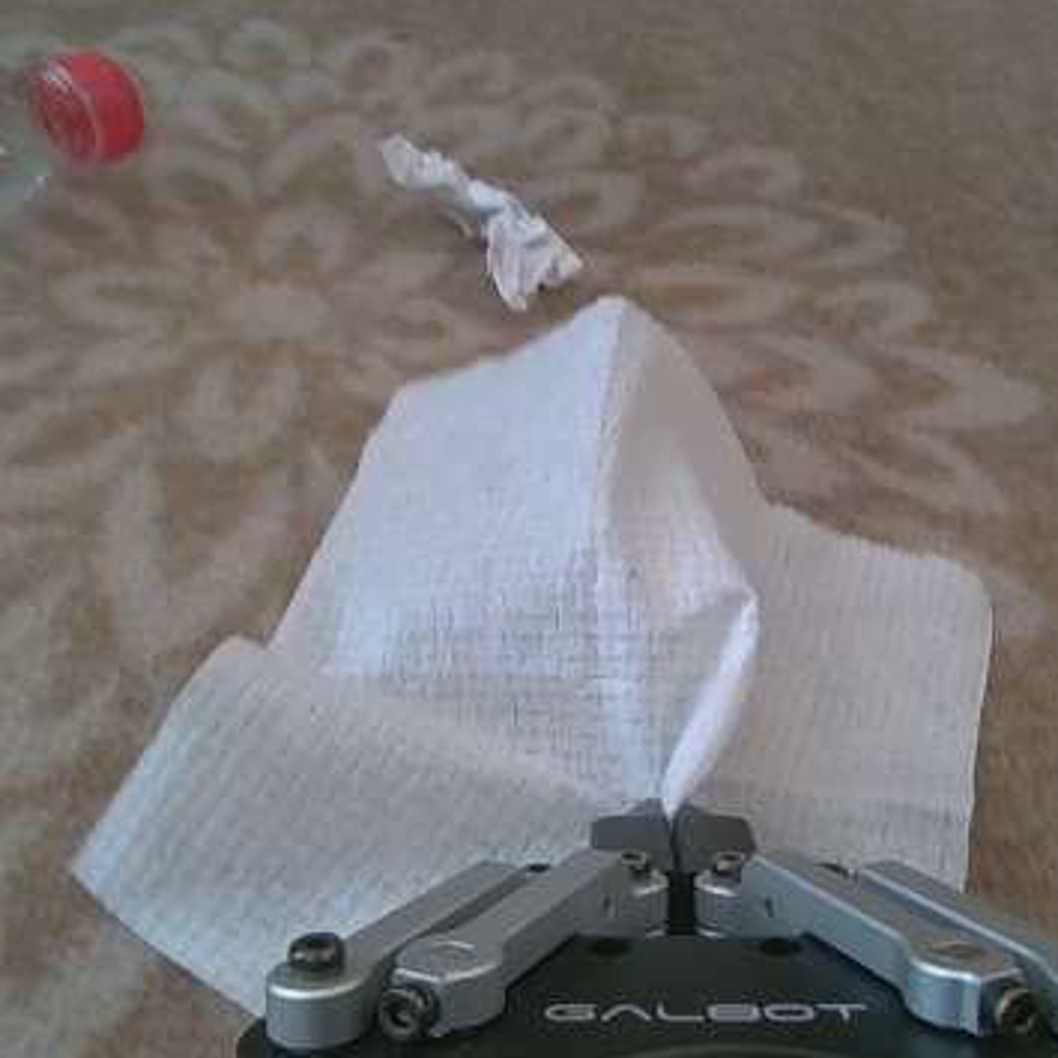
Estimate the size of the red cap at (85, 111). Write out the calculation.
True size ~ 3.2 cm
Endpoints: (85, 52), (85, 162)
Size in the image = 162 - 52 = 110 px
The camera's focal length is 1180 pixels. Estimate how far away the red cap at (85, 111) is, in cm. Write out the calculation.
Distance from the camera = focal length * true size / size in the image = 1180 * 3.2 / 110 = 34.3 cm
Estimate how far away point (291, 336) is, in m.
0.34
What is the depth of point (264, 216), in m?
0.38
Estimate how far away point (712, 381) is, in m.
0.35
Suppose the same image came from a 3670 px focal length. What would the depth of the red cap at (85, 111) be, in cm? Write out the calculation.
Distance from the camera = focal length * true size / size in the image = 3670 * 3.2 / 110 = 106.8 cm
